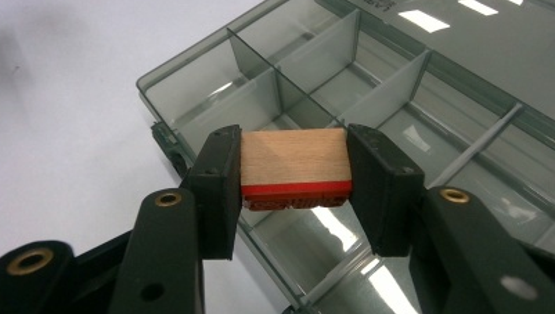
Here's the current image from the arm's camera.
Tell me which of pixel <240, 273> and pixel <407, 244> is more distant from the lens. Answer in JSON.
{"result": "pixel <240, 273>"}

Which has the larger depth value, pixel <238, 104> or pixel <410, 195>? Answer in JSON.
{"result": "pixel <238, 104>"}

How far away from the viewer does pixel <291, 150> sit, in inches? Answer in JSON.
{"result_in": 4.0}

